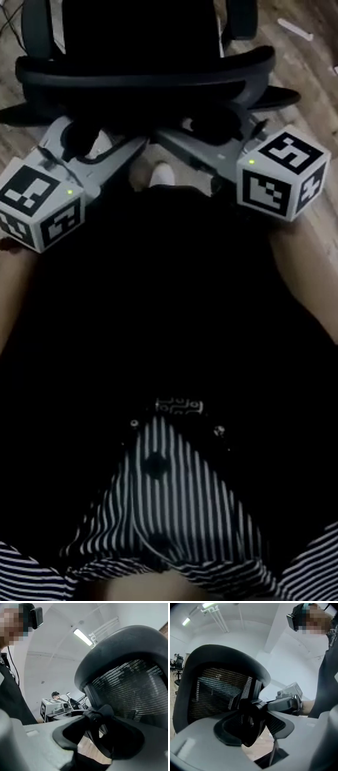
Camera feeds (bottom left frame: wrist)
(1) Can you tell me whether the surface at column 66, row 645 or the surface at column 79, row 654 is closer to the camera?
Solution: the surface at column 66, row 645
(2) Camera distance of the surface at column 53, row 719?
Solution: 0.5 ft
(3) For this image, determine the depth of the surface at column 92, row 638.
Solution: 6.3 ft
(4) Give the 3D distance separating the surface at column 76, row 640 and the surface at column 92, row 638.
Solution: 3.0 ft
(5) Give me the range from the camera to the surface at column 76, row 640.
Solution: 7.9 ft
(6) is the surface at column 49, row 654 further away than 3.5 ft from cam
Return a boolean.
Solution: true
(7) What's the distance from my viewpoint to the surface at column 67, row 640?
Solution: 7.1 ft
